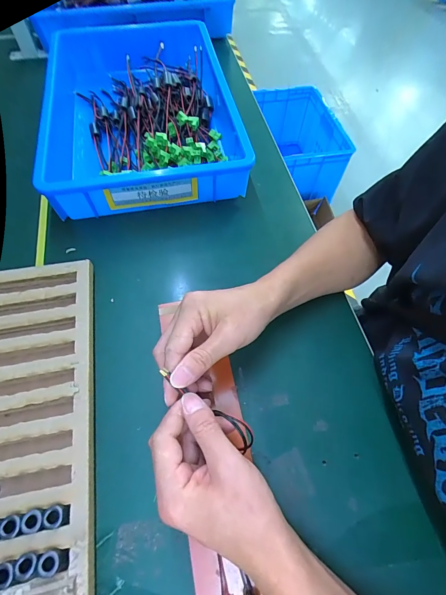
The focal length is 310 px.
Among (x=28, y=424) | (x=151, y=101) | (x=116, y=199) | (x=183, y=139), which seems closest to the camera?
(x=28, y=424)

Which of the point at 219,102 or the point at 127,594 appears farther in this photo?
the point at 219,102

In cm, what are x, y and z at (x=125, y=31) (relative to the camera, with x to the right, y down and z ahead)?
(-18.8, -51.5, 61.0)

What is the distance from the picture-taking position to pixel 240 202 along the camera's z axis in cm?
48.7

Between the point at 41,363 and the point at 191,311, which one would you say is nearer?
the point at 191,311

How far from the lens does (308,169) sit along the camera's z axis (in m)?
0.995

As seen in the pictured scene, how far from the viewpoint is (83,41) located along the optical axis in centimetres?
62.7

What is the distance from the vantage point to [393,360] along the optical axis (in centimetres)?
32.1

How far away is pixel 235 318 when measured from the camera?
0.292 meters

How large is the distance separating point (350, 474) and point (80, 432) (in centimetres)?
27.5

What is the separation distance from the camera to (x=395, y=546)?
0.290 m

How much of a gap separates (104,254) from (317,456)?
37.3cm

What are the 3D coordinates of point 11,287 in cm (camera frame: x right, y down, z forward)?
(-26.7, -1.2, 39.8)

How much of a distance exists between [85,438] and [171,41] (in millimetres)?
722

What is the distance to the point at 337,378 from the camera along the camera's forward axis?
14.44 inches

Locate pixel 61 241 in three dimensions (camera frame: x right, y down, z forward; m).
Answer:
(-0.230, -0.079, 0.448)

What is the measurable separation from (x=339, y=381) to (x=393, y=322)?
4.08 inches

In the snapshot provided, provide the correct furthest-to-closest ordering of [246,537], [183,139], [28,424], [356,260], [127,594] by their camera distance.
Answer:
[183,139]
[356,260]
[28,424]
[127,594]
[246,537]

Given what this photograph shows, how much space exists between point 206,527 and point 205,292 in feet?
0.598

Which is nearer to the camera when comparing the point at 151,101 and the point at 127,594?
the point at 127,594

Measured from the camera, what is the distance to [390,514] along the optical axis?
30.2cm

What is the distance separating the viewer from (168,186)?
1.460 ft
